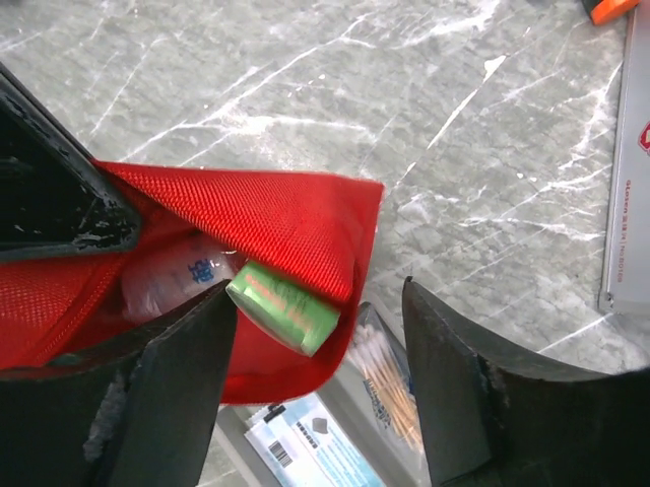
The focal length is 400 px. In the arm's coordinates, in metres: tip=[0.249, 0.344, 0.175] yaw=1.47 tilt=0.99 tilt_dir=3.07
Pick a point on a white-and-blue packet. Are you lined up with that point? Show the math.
White-and-blue packet: at (305, 440)
Where the gripper would land if lowered vertically: (318, 290)
Error right in the picture ≈ -0.022 m
Error up in the picture ≈ -0.109 m
Picture right, in the arm's axes = (cos(yaw), sin(yaw)) = (cos(1.47), sin(1.47)) = (0.101, 0.995)
Picture up, in the arm's axes = (-sin(yaw), cos(yaw)) = (-0.995, 0.101)
Move = error right × picture right + error up × picture up = -0.022 × (0.101, 0.995) + (-0.109) × (-0.995, 0.101) = (0.106, -0.033) m
Goal = tip + move = (0.249, 0.344) + (0.106, -0.033) = (0.355, 0.311) m
Distance to move = √(0.106² + (-0.033)²) = 0.111 m
Lined up (within 0.02 m)? 0.111 ≥ 0.02, so no
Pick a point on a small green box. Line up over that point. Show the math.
Small green box: at (284, 304)
Where the gripper would land if lowered vertically: (318, 290)
Error right in the picture ≈ -0.008 m
Error up in the picture ≈ -0.004 m
Picture right, in the arm's axes = (cos(yaw), sin(yaw)) = (cos(1.47), sin(1.47)) = (0.101, 0.995)
Picture up, in the arm's axes = (-sin(yaw), cos(yaw)) = (-0.995, 0.101)
Move = error right × picture right + error up × picture up = -0.008 × (0.101, 0.995) + (-0.004) × (-0.995, 0.101) = (0.003, -0.008) m
Goal = tip + move = (0.249, 0.344) + (0.003, -0.008) = (0.252, 0.336) m
Distance to move = √(0.003² + (-0.008)²) = 0.009 m
Lined up before moving (within 0.02 m)? 0.009 < 0.02, so yes
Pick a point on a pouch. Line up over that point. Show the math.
Pouch: at (274, 218)
Where the gripper would land if lowered vertically: (318, 290)
Error right in the picture ≈ -0.010 m
Error up in the picture ≈ 0.022 m
Picture right, in the arm's axes = (cos(yaw), sin(yaw)) = (cos(1.47), sin(1.47)) = (0.101, 0.995)
Picture up, in the arm's axes = (-sin(yaw), cos(yaw)) = (-0.995, 0.101)
Move = error right × picture right + error up × picture up = -0.010 × (0.101, 0.995) + 0.022 × (-0.995, 0.101) = (-0.023, -0.008) m
Goal = tip + move = (0.249, 0.344) + (-0.023, -0.008) = (0.226, 0.336) m
Distance to move = √((-0.023)² + (-0.008)²) = 0.024 m
Lined up before moving (within 0.02 m)? 0.024 ≥ 0.02, so no
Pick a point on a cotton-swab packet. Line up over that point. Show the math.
Cotton-swab packet: at (388, 384)
Where the gripper would land if lowered vertically: (318, 290)
Error right in the picture ≈ 0.038 m
Error up in the picture ≈ -0.067 m
Picture right, in the arm's axes = (cos(yaw), sin(yaw)) = (cos(1.47), sin(1.47)) = (0.101, 0.995)
Picture up, in the arm's axes = (-sin(yaw), cos(yaw)) = (-0.995, 0.101)
Move = error right × picture right + error up × picture up = 0.038 × (0.101, 0.995) + (-0.067) × (-0.995, 0.101) = (0.071, 0.031) m
Goal = tip + move = (0.249, 0.344) + (0.071, 0.031) = (0.320, 0.375) m
Distance to move = √(0.071² + 0.031²) = 0.077 m
Lined up before moving (within 0.02 m)? 0.077 ≥ 0.02, so no
